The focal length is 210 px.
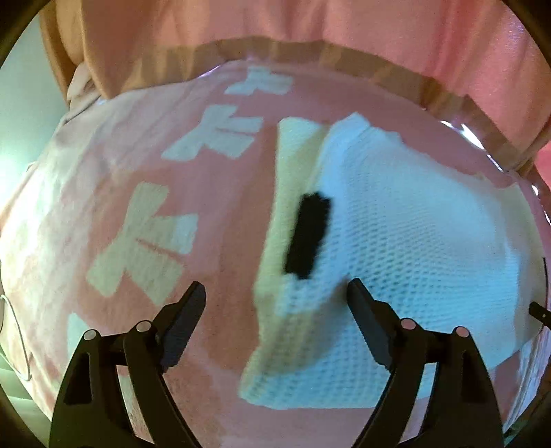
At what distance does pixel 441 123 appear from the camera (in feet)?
0.94

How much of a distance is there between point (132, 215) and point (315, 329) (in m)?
0.16

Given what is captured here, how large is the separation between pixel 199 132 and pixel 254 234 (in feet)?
0.47

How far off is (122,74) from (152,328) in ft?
1.25

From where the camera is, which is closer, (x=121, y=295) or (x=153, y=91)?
(x=121, y=295)

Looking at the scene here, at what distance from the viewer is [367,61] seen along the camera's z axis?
246 mm

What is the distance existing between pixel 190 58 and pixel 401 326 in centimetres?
39.1

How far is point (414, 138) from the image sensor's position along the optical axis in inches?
9.73

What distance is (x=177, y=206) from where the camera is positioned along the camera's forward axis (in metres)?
0.16

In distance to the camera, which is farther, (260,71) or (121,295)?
(260,71)

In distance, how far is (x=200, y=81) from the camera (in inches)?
10.67

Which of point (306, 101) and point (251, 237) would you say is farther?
point (306, 101)

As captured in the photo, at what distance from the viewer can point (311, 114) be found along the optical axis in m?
0.24

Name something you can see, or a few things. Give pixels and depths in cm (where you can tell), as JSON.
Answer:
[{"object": "tan band", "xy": [310, 52]}, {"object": "white knitted garment", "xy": [406, 234], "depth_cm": 12.9}, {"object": "pink cloth", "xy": [103, 214], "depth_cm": 14.6}]

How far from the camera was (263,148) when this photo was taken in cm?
20.3

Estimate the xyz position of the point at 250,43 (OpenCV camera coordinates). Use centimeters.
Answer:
(-3.6, -27.9, 23.5)

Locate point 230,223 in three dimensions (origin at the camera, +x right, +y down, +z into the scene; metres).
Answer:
(-0.032, -0.002, 0.155)

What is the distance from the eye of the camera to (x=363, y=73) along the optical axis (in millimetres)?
272
